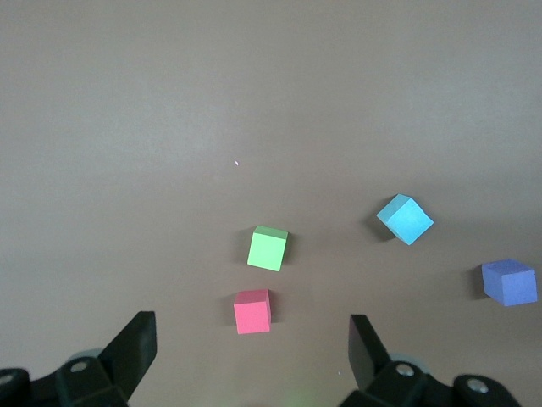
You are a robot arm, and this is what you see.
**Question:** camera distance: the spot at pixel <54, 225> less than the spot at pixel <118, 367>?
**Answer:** no

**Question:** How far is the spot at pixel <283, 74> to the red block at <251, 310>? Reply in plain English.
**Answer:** That's roughly 43.6 centimetres.

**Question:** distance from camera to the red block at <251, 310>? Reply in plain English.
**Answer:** Around 61.0 centimetres.

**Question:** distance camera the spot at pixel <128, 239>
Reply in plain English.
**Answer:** Its depth is about 64.6 centimetres.

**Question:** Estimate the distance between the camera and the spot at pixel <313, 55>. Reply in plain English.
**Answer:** 58.4 centimetres, roughly.

